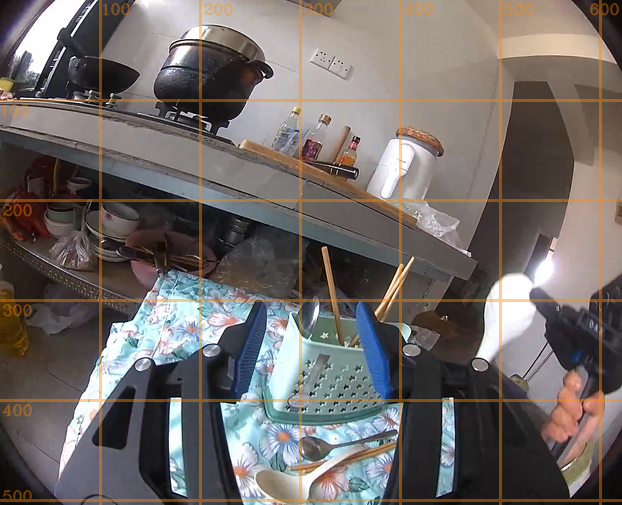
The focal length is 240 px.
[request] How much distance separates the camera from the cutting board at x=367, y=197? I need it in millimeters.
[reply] about 457mm
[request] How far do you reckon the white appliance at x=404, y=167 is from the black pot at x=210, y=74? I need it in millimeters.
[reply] about 672mm
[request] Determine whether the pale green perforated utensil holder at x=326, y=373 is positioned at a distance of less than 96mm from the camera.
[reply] no
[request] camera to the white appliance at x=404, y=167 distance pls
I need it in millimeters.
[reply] about 763mm
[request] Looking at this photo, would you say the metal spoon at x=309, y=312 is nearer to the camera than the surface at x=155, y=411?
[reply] no
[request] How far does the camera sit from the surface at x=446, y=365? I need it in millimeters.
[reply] about 62mm
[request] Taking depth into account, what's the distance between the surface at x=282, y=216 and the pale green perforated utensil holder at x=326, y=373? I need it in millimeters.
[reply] about 305mm
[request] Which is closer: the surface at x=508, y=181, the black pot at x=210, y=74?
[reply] the black pot at x=210, y=74
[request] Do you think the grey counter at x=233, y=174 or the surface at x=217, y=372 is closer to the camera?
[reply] the surface at x=217, y=372
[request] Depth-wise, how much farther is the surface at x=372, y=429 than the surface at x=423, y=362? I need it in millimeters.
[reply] about 199mm
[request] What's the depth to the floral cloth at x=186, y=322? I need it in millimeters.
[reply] about 333mm
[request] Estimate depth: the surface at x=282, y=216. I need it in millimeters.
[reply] about 452mm
